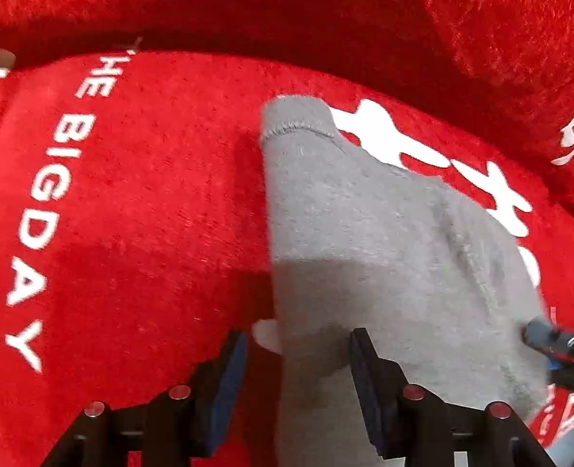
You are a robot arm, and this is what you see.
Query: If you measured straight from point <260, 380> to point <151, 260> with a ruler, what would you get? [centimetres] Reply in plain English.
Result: The vector from point <260, 380> to point <151, 260> has a length of 10 centimetres.
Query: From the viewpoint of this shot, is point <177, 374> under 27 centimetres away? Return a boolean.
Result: true
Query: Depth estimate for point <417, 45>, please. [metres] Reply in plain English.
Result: Point <417, 45> is at a depth of 0.21 metres.
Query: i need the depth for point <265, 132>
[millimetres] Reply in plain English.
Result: Relative to the camera, point <265, 132> sits at a depth of 192 millimetres.
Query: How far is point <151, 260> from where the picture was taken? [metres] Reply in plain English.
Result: The distance from the camera to point <151, 260> is 0.18 metres.
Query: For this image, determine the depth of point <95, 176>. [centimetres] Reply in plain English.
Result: The camera is separated from point <95, 176> by 18 centimetres.
